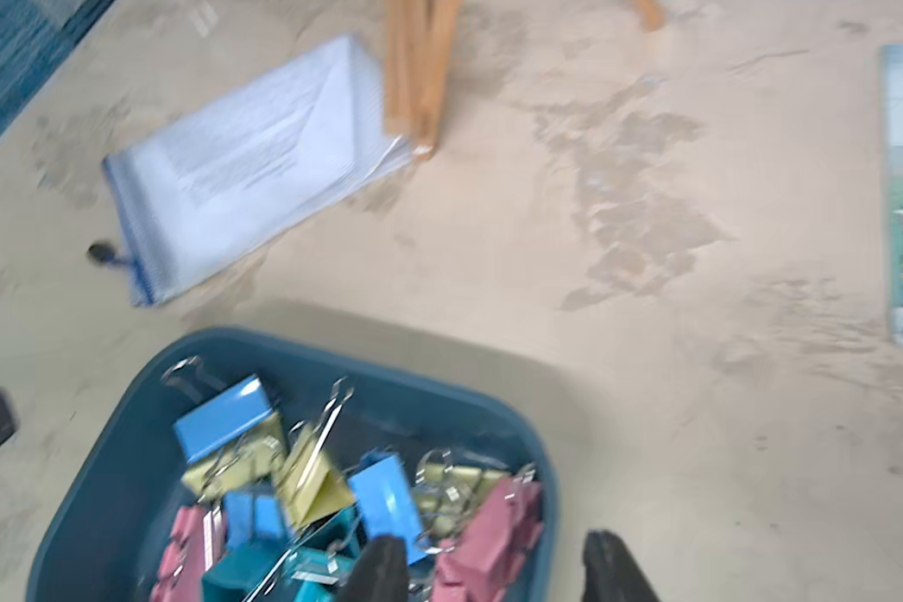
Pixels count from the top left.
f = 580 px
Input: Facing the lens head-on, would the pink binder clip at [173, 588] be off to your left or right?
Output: right
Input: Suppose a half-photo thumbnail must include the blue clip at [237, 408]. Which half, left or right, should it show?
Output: left
